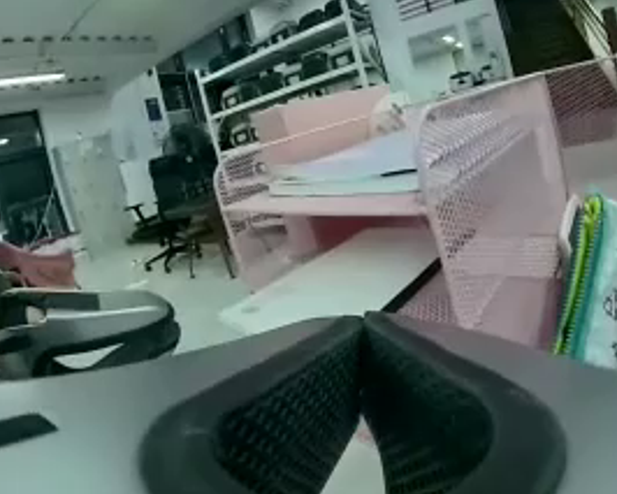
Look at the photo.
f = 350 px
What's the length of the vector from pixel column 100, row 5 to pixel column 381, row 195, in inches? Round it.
169 inches
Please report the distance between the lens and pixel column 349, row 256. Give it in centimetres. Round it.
36 centimetres
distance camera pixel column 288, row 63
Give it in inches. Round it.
130 inches
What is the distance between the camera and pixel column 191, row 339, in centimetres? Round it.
234 centimetres
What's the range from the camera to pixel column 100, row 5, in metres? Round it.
2.94 metres
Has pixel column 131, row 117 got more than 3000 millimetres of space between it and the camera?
yep
